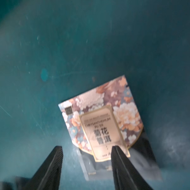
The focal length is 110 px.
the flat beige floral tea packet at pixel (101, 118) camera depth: 112 mm
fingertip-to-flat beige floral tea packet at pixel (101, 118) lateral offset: 19 mm to the right
